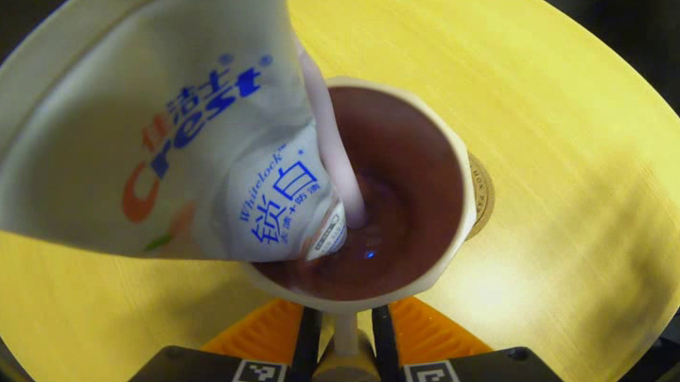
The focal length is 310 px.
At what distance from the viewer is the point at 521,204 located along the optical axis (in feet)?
0.71

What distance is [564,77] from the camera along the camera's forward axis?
265mm

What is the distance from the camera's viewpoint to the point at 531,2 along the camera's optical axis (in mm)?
331

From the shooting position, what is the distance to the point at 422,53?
28.1cm

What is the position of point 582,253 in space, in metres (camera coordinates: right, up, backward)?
(0.205, -0.070, -0.195)

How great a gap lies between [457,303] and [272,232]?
173 millimetres

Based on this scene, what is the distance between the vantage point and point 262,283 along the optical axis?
0.08 meters

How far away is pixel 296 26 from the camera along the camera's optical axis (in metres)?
0.30

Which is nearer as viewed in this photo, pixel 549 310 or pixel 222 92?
pixel 222 92

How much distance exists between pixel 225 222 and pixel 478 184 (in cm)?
21.1

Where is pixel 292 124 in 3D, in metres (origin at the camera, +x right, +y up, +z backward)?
(-0.010, 0.016, -0.061)

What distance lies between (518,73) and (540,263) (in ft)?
0.75

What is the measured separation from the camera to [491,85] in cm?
26.3

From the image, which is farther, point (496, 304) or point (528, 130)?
point (528, 130)

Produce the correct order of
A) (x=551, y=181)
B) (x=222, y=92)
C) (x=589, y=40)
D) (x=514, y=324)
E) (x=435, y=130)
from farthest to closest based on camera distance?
(x=589, y=40)
(x=551, y=181)
(x=514, y=324)
(x=435, y=130)
(x=222, y=92)

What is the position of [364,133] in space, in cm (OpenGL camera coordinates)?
(0.9, 2.4, -11.2)

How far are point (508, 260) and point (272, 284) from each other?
7.48 inches

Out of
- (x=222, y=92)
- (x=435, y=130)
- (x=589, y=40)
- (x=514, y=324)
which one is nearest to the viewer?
(x=222, y=92)

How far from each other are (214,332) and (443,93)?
0.987ft

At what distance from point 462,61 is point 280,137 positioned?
29.4 centimetres

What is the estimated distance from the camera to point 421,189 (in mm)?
109

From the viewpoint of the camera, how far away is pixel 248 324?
0.10 meters
